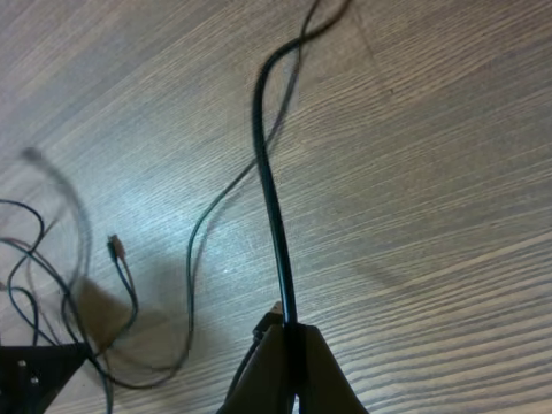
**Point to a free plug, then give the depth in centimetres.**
(x=113, y=244), 38.6 centimeters

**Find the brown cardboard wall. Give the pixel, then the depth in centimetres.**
Brown cardboard wall not found.

